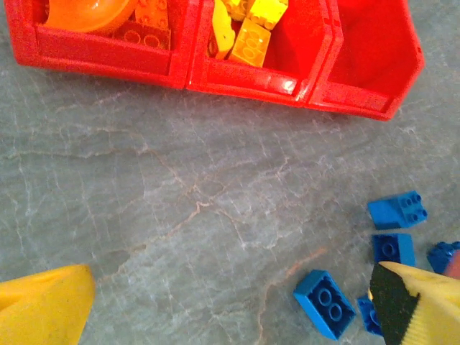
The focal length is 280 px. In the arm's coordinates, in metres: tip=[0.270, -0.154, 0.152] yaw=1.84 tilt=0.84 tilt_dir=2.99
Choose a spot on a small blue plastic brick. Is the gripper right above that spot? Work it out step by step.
Small blue plastic brick: pixel (329, 310)
Spot straight below the gripper: (157, 267)
Offset right in the picture ≈ 0.143 m
Offset up in the picture ≈ -0.037 m
Picture right, in the arm's axes = (cos(yaw), sin(yaw)) = (cos(1.84), sin(1.84)) = (-0.266, 0.964)
Picture up, in the arm's axes = (-sin(yaw), cos(yaw)) = (-0.964, -0.266)
Move = offset right * picture right + offset up * picture up = 0.143 * (-0.266, 0.964) + (-0.037) * (-0.964, -0.266) = (-0.002, 0.148) m
New position = tip + move = (0.270, -0.154) + (-0.002, 0.148) = (0.268, -0.006) m
Distance to move = sqrt((-0.002)^2 + 0.148^2) = 0.148 m
Lined up (within 0.02 m)? 0.148 >= 0.02, so no
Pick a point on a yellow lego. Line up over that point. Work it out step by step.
Yellow lego: pixel (223, 39)
Spot straight below the gripper: (157, 267)
Offset right in the picture ≈ 0.040 m
Offset up in the picture ≈ 0.197 m
Picture right, in the arm's axes = (cos(yaw), sin(yaw)) = (cos(1.84), sin(1.84)) = (-0.266, 0.964)
Picture up, in the arm's axes = (-sin(yaw), cos(yaw)) = (-0.964, -0.266)
Move = offset right * picture right + offset up * picture up = 0.040 * (-0.266, 0.964) + 0.197 * (-0.964, -0.266) = (-0.201, -0.014) m
New position = tip + move = (0.270, -0.154) + (-0.201, -0.014) = (0.069, -0.168) m
Distance to move = sqrt((-0.201)^2 + (-0.014)^2) = 0.201 m
Lined up before the move (within 0.02 m)? 0.201 >= 0.02, so no
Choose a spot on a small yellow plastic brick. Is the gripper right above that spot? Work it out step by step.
Small yellow plastic brick: pixel (251, 44)
Spot straight below the gripper: (157, 267)
Offset right in the picture ≈ 0.074 m
Offset up in the picture ≈ 0.210 m
Picture right, in the arm's axes = (cos(yaw), sin(yaw)) = (cos(1.84), sin(1.84)) = (-0.266, 0.964)
Picture up, in the arm's axes = (-sin(yaw), cos(yaw)) = (-0.964, -0.266)
Move = offset right * picture right + offset up * picture up = 0.074 * (-0.266, 0.964) + 0.210 * (-0.964, -0.266) = (-0.222, 0.015) m
New position = tip + move = (0.270, -0.154) + (-0.222, 0.015) = (0.048, -0.139) m
Distance to move = sqrt((-0.222)^2 + 0.015^2) = 0.223 m
Lined up (within 0.02 m)? 0.223 >= 0.02, so no
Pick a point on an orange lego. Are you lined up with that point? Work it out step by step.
Orange lego: pixel (151, 14)
Spot straight below the gripper: (157, 267)
Offset right in the picture ≈ -0.023 m
Offset up in the picture ≈ 0.216 m
Picture right, in the arm's axes = (cos(yaw), sin(yaw)) = (cos(1.84), sin(1.84)) = (-0.266, 0.964)
Picture up, in the arm's axes = (-sin(yaw), cos(yaw)) = (-0.964, -0.266)
Move = offset right * picture right + offset up * picture up = -0.023 * (-0.266, 0.964) + 0.216 * (-0.964, -0.266) = (-0.202, -0.080) m
New position = tip + move = (0.270, -0.154) + (-0.202, -0.080) = (0.068, -0.234) m
Distance to move = sqrt((-0.202)^2 + (-0.080)^2) = 0.217 m
Lined up (within 0.02 m)? 0.217 >= 0.02, so no
